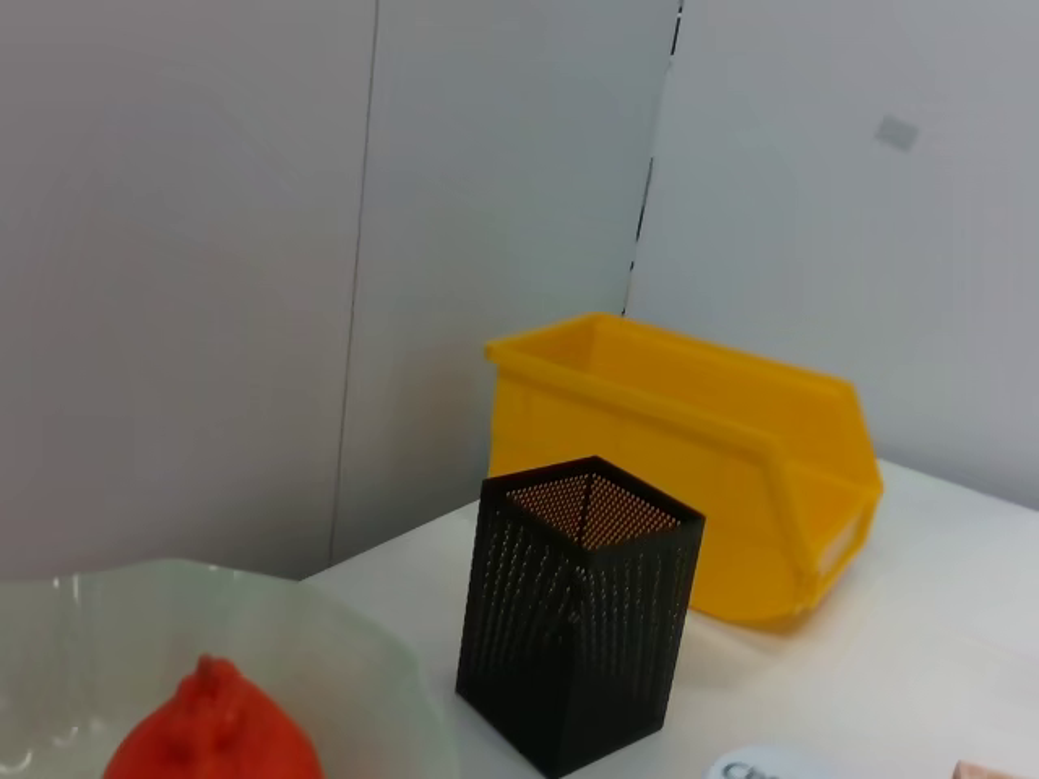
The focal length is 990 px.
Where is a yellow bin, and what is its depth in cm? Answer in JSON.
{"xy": [755, 442], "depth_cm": 49.9}
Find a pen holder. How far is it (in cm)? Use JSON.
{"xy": [586, 552], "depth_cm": 38.1}
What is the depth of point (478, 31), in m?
0.612
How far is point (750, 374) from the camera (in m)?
0.627
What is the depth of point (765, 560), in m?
0.520
